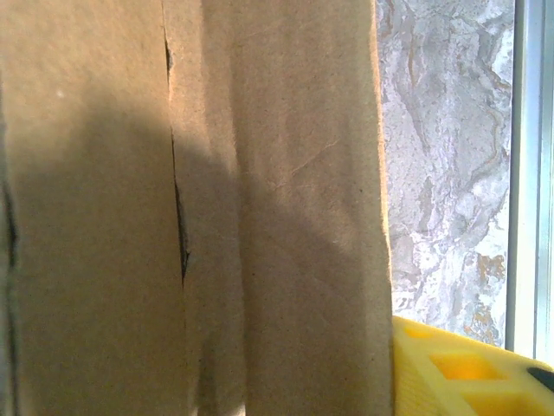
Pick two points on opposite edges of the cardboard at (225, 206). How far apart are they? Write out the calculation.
Actual span ~ 6.5 cm
Edges: (9, 208), (385, 206)
Span in pixels = sqrt((385 - 9)**2 + (208 - 206)**2) = 376 px
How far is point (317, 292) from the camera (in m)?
0.072
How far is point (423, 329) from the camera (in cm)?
7.9
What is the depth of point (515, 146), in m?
0.221
